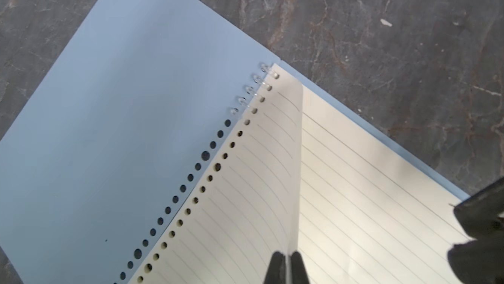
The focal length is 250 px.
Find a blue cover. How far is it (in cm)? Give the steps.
Location: (90, 164)
Opposite edges: (19, 275), (206, 6)
Size in pixels = sqrt((206 - 19)^2 + (275 - 6)^2) = 328 px
Physical size ≈ 26.4 cm
Distance from the camera = focal length * physical size / size in pixels = 250 * 26.4 / 328 = 20.1 cm
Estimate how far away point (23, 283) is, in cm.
21.1
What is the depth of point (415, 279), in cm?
15.7
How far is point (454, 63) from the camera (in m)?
0.170
